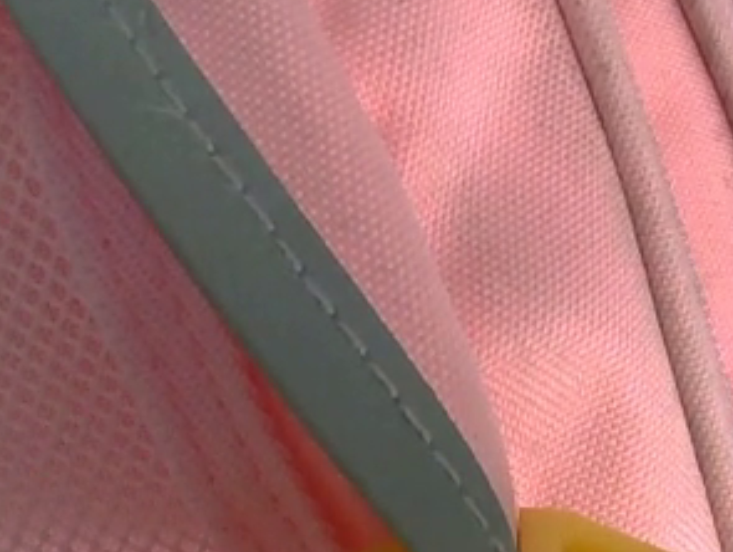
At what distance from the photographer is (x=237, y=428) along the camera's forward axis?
0.09 m

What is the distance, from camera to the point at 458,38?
0.339ft

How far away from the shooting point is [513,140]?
0.10 meters

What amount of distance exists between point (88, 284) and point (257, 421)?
0.02 meters

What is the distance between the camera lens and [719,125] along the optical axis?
12.4cm

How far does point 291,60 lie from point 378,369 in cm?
3.1

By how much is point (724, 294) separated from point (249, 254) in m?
0.07

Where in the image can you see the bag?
(637, 100)

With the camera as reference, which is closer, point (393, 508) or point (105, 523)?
point (393, 508)

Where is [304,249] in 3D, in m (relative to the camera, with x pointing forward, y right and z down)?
(0.071, -0.004, -0.002)

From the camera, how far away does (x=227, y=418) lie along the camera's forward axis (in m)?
0.09

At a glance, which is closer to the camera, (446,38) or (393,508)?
(393,508)

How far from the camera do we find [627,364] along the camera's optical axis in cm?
10.6

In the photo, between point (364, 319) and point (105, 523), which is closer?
point (364, 319)

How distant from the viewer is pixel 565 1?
10.9 cm

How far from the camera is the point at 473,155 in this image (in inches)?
4.07

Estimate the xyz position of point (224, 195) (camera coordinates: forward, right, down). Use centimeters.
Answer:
(7.0, -1.0, -0.6)
